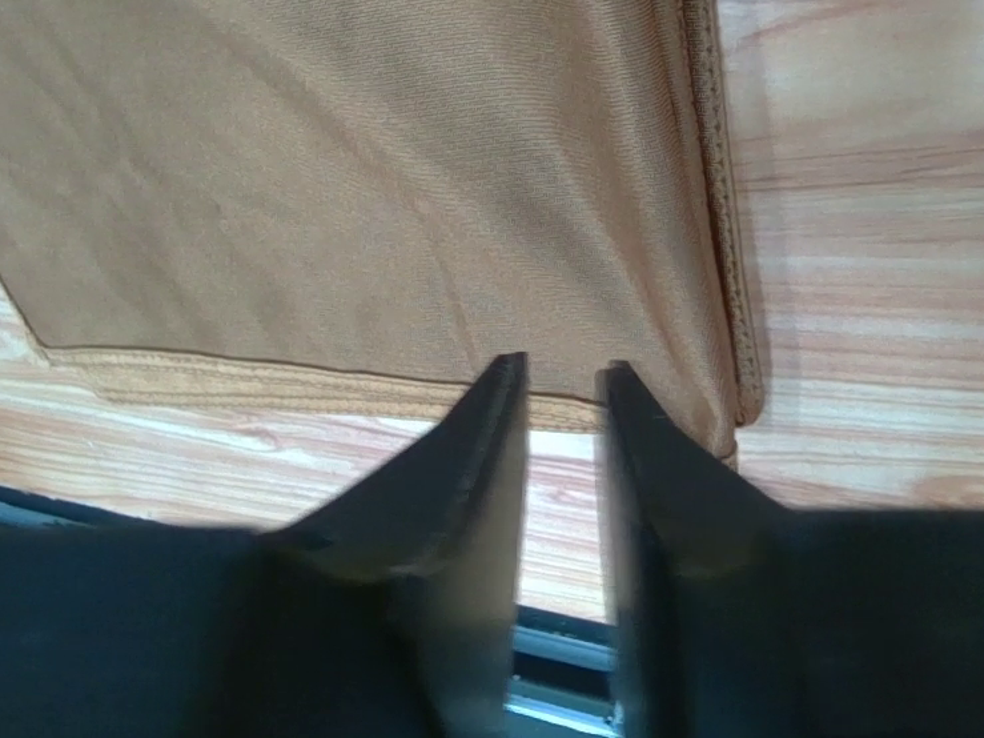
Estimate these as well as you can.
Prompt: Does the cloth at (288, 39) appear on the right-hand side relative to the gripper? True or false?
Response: False.

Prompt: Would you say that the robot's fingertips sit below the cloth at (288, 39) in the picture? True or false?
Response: True.

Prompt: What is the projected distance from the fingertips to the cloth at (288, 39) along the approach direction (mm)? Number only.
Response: 83

